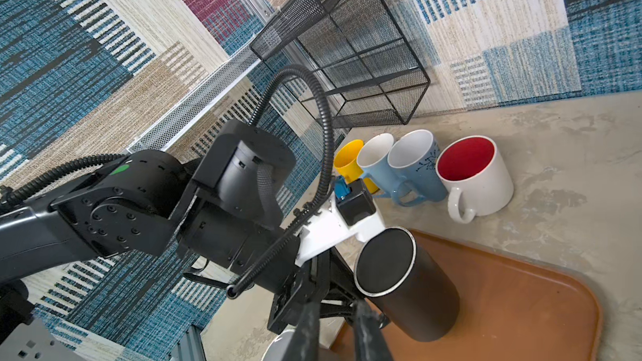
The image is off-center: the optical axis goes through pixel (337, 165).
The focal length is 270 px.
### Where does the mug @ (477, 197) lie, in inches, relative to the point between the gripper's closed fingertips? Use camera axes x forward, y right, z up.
(10.8, 7.7, 0.4)

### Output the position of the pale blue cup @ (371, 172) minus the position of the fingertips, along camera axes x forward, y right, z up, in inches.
(15.7, 2.5, 1.6)

